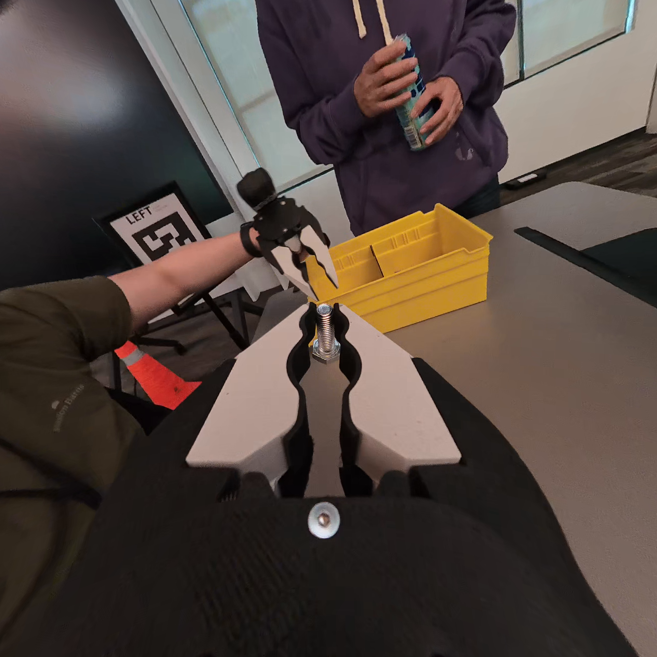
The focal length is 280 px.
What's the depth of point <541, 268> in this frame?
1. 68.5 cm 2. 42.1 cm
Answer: 2
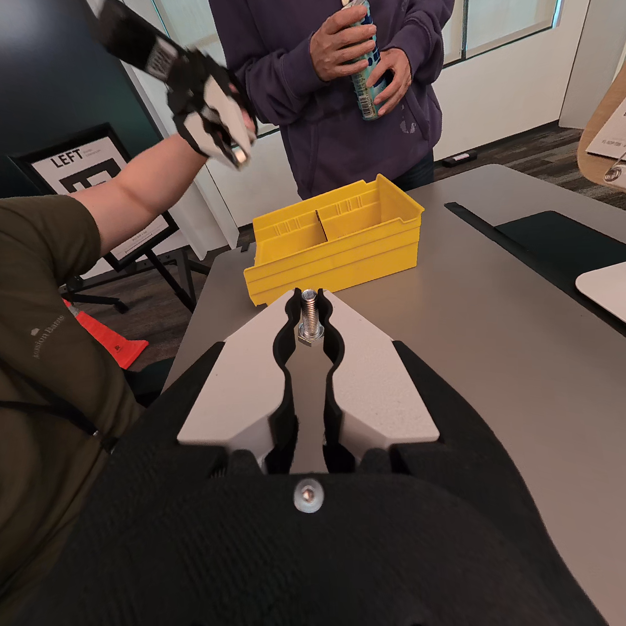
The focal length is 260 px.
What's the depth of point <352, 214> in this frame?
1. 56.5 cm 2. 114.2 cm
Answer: 1
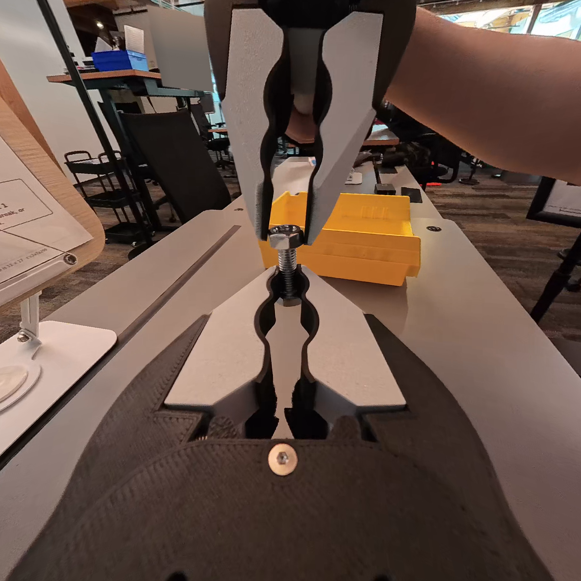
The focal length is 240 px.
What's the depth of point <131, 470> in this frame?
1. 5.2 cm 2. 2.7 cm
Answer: 1
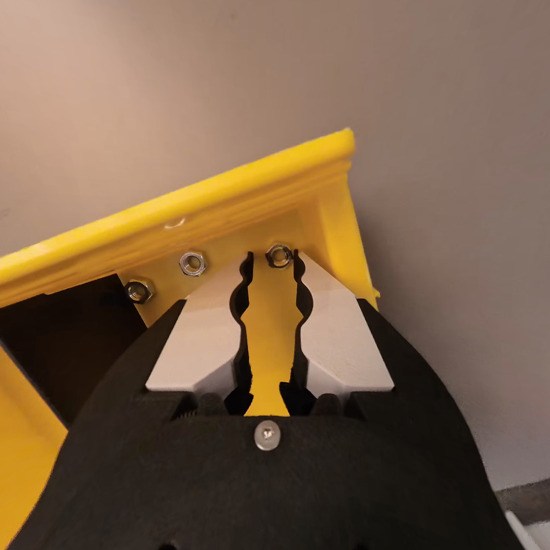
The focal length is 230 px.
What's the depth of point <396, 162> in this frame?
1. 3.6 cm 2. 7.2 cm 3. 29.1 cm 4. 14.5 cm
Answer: 4
